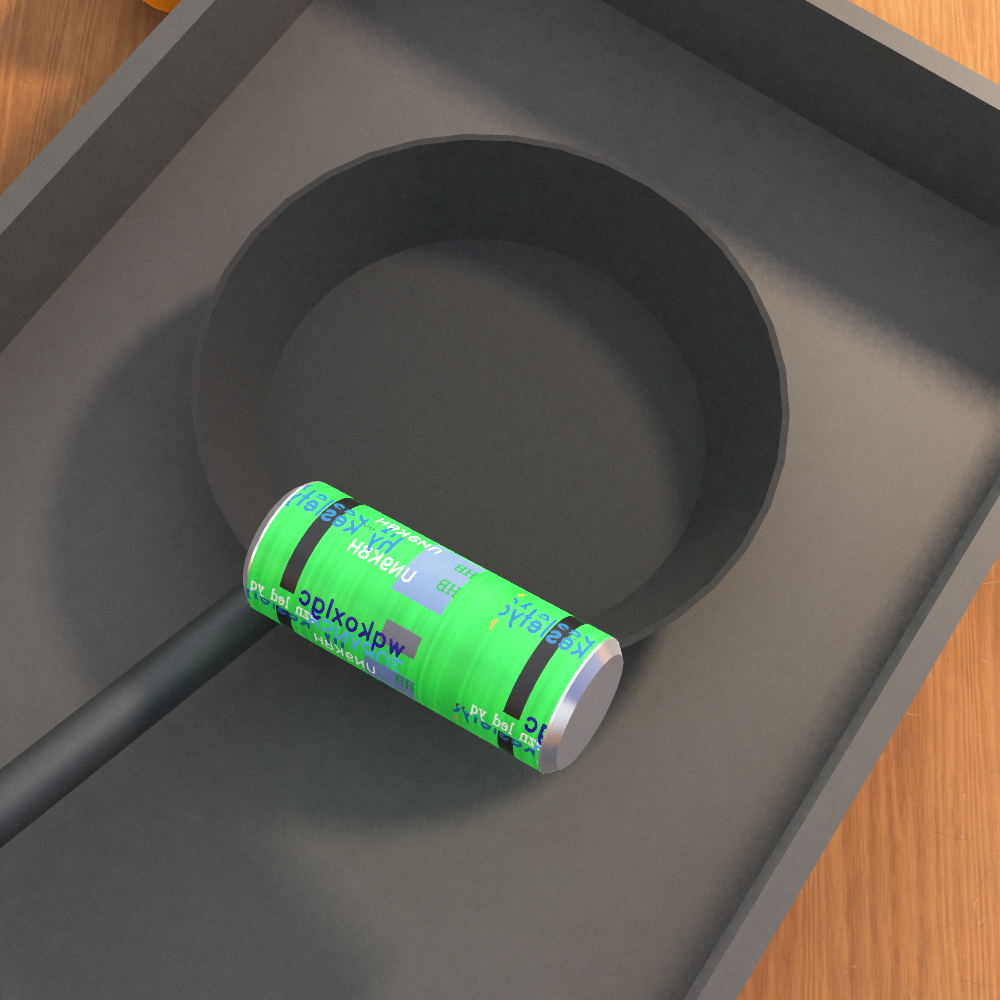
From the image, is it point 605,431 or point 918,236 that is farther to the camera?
point 918,236

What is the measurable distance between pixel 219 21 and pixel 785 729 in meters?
0.379

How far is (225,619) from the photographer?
729 millimetres

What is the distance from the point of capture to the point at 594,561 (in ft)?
2.621

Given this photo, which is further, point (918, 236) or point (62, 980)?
point (918, 236)

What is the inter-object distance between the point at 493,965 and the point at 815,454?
25.6cm

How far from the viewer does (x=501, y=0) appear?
2.995 feet

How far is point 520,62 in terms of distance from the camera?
900 millimetres

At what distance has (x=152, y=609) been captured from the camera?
780 mm

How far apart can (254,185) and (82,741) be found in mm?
284

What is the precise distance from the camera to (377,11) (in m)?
0.905

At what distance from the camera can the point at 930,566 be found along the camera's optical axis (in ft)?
2.671

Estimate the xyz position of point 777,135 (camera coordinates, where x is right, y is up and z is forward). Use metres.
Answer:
(0.127, 0.167, 0.894)

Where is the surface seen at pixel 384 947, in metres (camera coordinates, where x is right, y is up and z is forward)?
(-0.043, -0.168, 0.734)

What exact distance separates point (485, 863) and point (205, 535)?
17.5 cm

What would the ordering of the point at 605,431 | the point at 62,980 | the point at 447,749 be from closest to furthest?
the point at 62,980 → the point at 447,749 → the point at 605,431

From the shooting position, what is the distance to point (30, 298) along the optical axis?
816 mm
